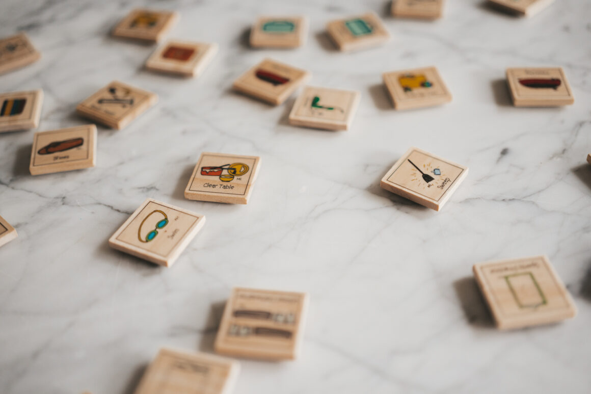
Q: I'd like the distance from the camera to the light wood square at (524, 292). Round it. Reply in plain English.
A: 19 centimetres from the camera.
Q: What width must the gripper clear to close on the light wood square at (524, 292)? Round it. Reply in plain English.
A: That'd be about 2 centimetres.
